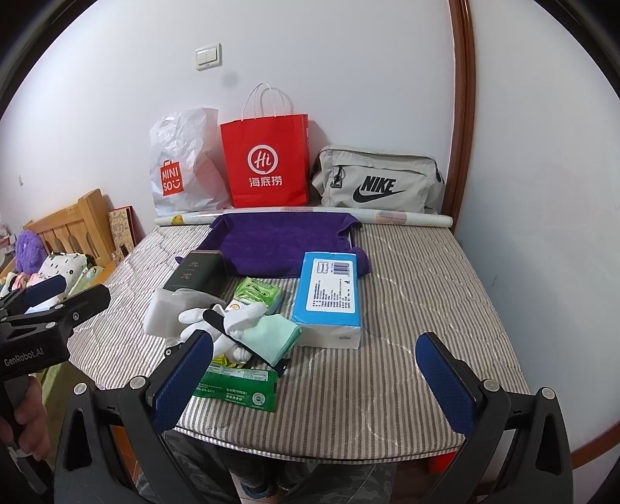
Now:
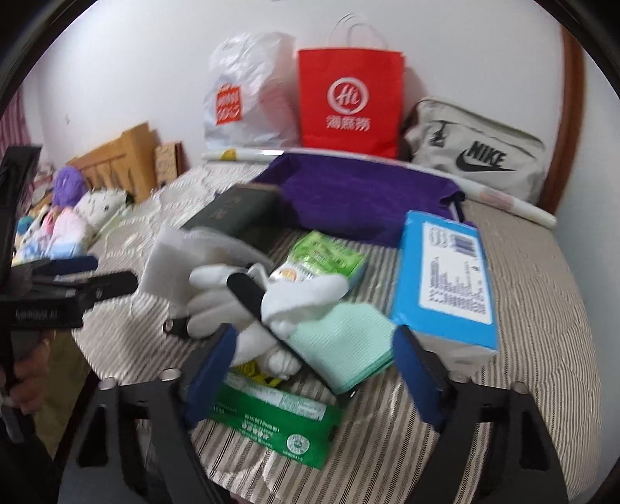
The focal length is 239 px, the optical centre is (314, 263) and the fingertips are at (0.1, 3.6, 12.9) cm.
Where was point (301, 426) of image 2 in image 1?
[258, 387]
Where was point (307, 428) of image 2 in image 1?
[261, 387]
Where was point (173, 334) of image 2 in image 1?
[169, 355]
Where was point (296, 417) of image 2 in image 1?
[253, 382]
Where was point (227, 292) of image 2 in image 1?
[203, 322]
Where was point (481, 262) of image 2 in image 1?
[352, 277]
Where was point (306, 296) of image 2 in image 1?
[244, 316]
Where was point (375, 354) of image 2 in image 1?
[284, 340]
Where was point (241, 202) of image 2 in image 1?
[198, 265]
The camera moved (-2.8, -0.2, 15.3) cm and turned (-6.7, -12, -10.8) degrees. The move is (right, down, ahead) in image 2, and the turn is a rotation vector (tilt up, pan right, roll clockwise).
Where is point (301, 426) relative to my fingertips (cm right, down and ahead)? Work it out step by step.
Match in image 1: (258, 387)
Lens distortion: too large to triangulate
Estimated depth ~ 13.8 cm
Right of the camera ~ -0.9 cm
Down from the camera ~ 11.3 cm
Offset = (right, down, depth) - fingertips = (-0.9, 11.3, 13.8) - (0.1, 3.6, 12.9) = (-1.0, 7.7, 0.9) cm
Between the fingers? no
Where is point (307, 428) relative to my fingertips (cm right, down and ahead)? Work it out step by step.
Match in image 1: (261, 387)
Lens distortion: too large to triangulate
Estimated depth ~ 13.7 cm
Right of the camera ~ -0.5 cm
Down from the camera ~ 11.4 cm
Offset = (right, down, depth) - fingertips = (-0.5, 11.4, 13.7) - (0.1, 3.6, 12.9) = (-0.6, 7.8, 0.8) cm
Between the fingers? no
